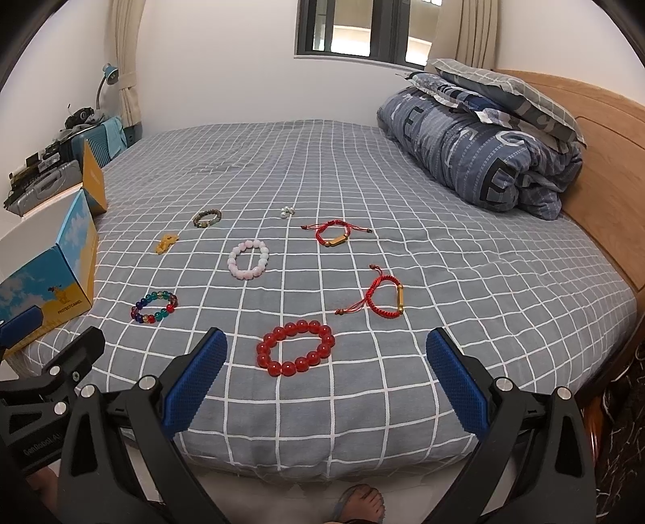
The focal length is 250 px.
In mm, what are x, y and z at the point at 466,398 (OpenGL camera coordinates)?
(48, -48, -68)

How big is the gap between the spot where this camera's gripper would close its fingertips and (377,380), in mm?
118

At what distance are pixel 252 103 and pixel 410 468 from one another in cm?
145.6

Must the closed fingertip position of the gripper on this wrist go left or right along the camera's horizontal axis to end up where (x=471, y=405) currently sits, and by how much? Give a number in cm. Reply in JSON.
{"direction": "right", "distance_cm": 4.7}

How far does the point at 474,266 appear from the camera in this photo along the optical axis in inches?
14.29

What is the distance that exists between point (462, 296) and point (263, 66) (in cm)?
133.7

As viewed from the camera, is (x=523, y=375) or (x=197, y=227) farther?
(x=197, y=227)

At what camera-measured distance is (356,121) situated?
117.4 cm

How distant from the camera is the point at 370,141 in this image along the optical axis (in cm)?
100.6

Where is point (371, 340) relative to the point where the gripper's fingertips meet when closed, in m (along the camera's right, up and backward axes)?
(0.043, -0.046, -0.122)

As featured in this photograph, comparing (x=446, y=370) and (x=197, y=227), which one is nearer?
(x=446, y=370)

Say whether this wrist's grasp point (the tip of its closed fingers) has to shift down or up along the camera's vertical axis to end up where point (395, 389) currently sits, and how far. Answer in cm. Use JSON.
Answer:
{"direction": "down", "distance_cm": 8.1}

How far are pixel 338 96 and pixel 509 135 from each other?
3.064 feet

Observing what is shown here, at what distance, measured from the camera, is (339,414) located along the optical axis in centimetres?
18.7

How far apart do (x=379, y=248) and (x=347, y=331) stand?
172mm

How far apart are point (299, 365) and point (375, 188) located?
51.9 centimetres

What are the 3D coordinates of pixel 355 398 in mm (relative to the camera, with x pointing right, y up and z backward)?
(23, -121, -197)

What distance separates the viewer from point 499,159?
454 millimetres

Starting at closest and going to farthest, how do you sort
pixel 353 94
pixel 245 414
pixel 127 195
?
pixel 245 414, pixel 127 195, pixel 353 94

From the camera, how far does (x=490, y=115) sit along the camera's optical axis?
1.467 feet

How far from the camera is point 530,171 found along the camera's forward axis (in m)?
0.496

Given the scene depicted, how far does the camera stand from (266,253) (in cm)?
34.9

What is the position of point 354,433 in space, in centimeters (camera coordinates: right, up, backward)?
(2.1, -14.8, -17.7)

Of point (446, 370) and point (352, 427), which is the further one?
point (352, 427)

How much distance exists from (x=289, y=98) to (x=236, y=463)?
1.386m

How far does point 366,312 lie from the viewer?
0.283 m

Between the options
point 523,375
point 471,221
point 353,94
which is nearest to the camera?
point 523,375
